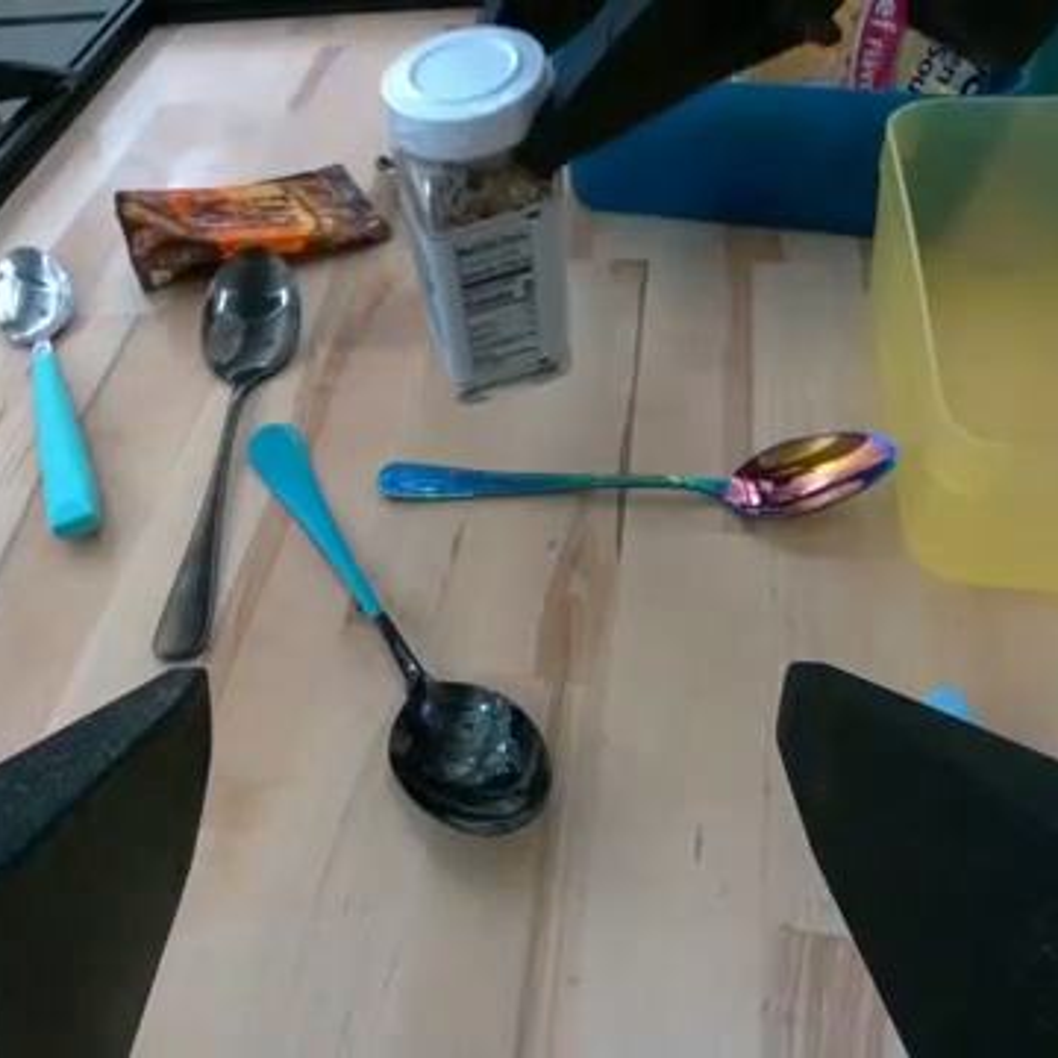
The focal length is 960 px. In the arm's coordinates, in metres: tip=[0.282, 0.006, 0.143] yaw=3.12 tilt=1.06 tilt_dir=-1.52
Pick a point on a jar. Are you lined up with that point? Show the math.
Jar: pixel (471, 83)
Going straight down, the gripper lands at: (543, 1041)
Offset right in the image ≈ 0.005 m (measured in the arm's xy plane; from this camera angle, the point appears left of the landing spot)
Offset up in the image ≈ 0.195 m
Image right, in the arm's axes = (cos(yaw), sin(yaw)) = (cos(3.12), sin(3.12)) = (-1.000, 0.022)
Image up, in the arm's axes = (-sin(yaw), cos(yaw)) = (-0.022, -1.000)
Move = offset right × image right + offset up × image up = 0.005 × (-1.000, 0.022) + 0.195 × (-0.022, -1.000) = (-0.009, -0.195) m
Target = tip + move = (0.282, 0.006) + (-0.009, -0.195) = (0.273, -0.189) m
Distance to move = √((-0.009)² + (-0.195)²) = 0.195 m
Lined up (within 0.02 m)? 0.195 ≥ 0.02, so no
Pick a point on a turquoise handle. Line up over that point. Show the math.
Turquoise handle: pixel (274, 451)
Going straight down, the gripper lands at: (543, 1041)
Offset right in the image ≈ -0.085 m
Offset up in the image ≈ 0.211 m
Image right, in the arm's axes = (cos(yaw), sin(yaw)) = (cos(3.12), sin(3.12)) = (-1.000, 0.022)
Image up, in the arm's axes = (-sin(yaw), cos(yaw)) = (-0.022, -1.000)
Move = offset right × image right + offset up × image up = -0.085 × (-1.000, 0.022) + 0.211 × (-0.022, -1.000) = (0.080, -0.213) m
Target = tip + move = (0.282, 0.006) + (0.080, -0.213) = (0.362, -0.207) m
Distance to move = √(0.080² + (-0.213)²) = 0.228 m
Lined up to begin with (within 0.02 m)? 0.228 ≥ 0.02, so no
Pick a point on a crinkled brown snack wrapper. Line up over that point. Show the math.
Crinkled brown snack wrapper: pixel (301, 216)
Going straight down, the gripper lands at: (543, 1041)
Offset right in the image ≈ -0.084 m
Offset up in the image ≈ 0.370 m
Image right, in the arm's axes = (cos(yaw), sin(yaw)) = (cos(3.12), sin(3.12)) = (-1.000, 0.022)
Image up, in the arm's axes = (-sin(yaw), cos(yaw)) = (-0.022, -1.000)
Move = offset right × image right + offset up × image up = -0.084 × (-1.000, 0.022) + 0.370 × (-0.022, -1.000) = (0.076, -0.372) m
Target = tip + move = (0.282, 0.006) + (0.076, -0.372) = (0.358, -0.366) m
Distance to move = √(0.076² + (-0.372)²) = 0.380 m
Lined up to begin with (within 0.02 m)? 0.380 ≥ 0.02, so no
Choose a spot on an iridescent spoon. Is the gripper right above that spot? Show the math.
Iridescent spoon: pixel (824, 468)
Going straight down, the gripper lands at: (543, 1041)
Offset right in the image ≈ 0.107 m
Offset up in the image ≈ 0.163 m
Image right, in the arm's axes = (cos(yaw), sin(yaw)) = (cos(3.12), sin(3.12)) = (-1.000, 0.022)
Image up, in the arm's axes = (-sin(yaw), cos(yaw)) = (-0.022, -1.000)
Move = offset right × image right + offset up × image up = 0.107 × (-1.000, 0.022) + 0.163 × (-0.022, -1.000) = (-0.111, -0.161) m
Target = tip + move = (0.282, 0.006) + (-0.111, -0.161) = (0.171, -0.155) m
Distance to move = √((-0.111)² + (-0.161)²) = 0.196 m
Lined up (within 0.02 m)? 0.196 ≥ 0.02, so no
